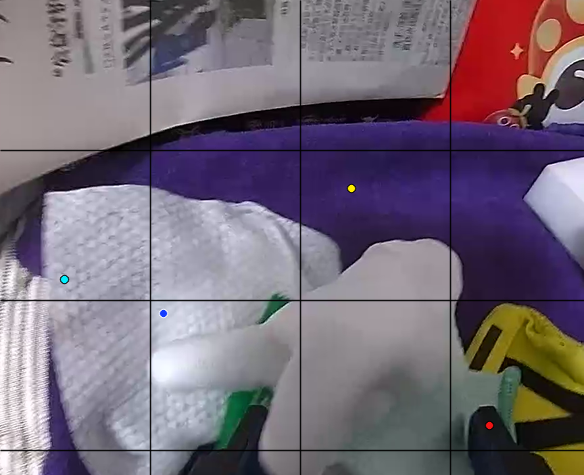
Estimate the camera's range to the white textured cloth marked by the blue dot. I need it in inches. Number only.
4.9
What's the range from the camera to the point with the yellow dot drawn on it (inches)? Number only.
7.7
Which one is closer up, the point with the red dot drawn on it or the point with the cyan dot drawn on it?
point with the red dot drawn on it
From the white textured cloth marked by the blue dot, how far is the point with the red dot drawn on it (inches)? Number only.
3.9
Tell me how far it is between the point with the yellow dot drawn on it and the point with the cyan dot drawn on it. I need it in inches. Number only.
5.2
